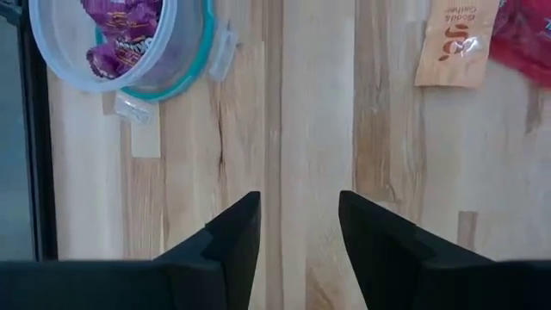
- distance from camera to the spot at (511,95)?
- 233 mm
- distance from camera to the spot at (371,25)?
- 252 mm
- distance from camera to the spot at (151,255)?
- 357 mm
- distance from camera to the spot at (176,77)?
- 299 mm
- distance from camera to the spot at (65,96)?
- 375 mm
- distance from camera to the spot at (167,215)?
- 344 mm
